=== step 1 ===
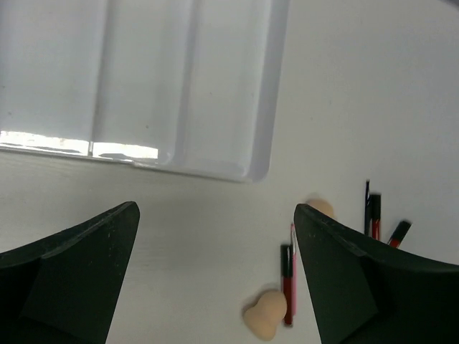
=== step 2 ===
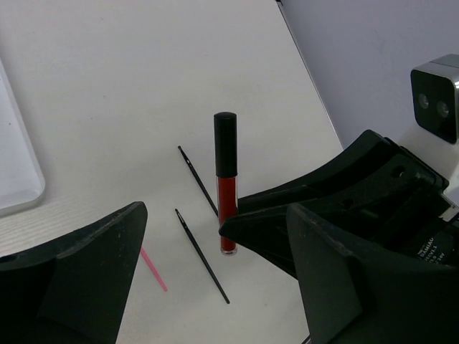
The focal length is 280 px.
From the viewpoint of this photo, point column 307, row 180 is 19.2 centimetres away.
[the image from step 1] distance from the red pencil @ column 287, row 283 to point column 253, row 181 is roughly 13.9 centimetres
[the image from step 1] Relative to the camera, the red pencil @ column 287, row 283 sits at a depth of 35.2 centimetres.
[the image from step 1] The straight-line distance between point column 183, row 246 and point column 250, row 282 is 9.8 centimetres.
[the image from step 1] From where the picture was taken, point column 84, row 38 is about 25.2 centimetres away.
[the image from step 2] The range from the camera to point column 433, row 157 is 16.4 centimetres.
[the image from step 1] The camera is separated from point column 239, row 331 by 33.0 centimetres.
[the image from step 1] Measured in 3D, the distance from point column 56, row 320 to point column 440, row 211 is 58.5 centimetres.
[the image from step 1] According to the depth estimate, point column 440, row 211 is 48.4 centimetres from the camera.
